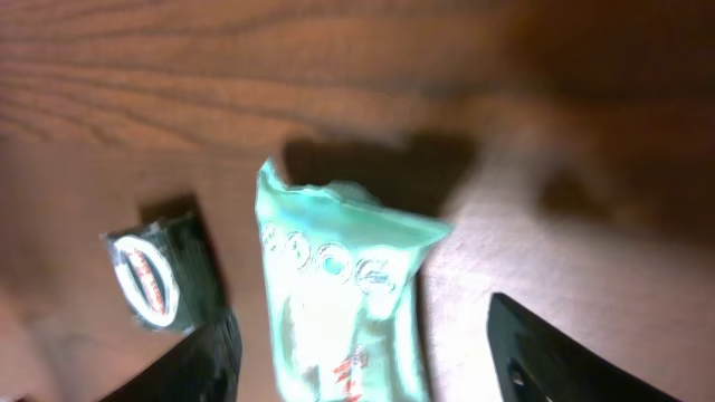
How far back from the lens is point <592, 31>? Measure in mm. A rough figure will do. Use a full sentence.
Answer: From the lens, point <592, 31> is about 95 millimeters away.
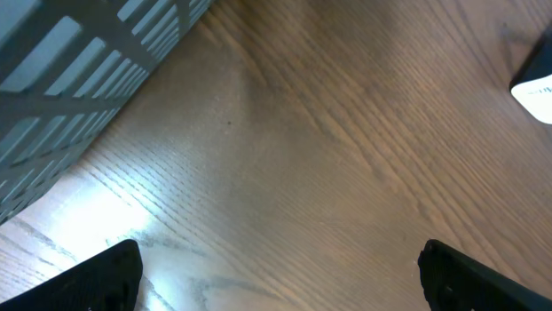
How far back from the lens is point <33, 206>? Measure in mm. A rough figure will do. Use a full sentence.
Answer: From the lens, point <33, 206> is about 267 millimeters away.
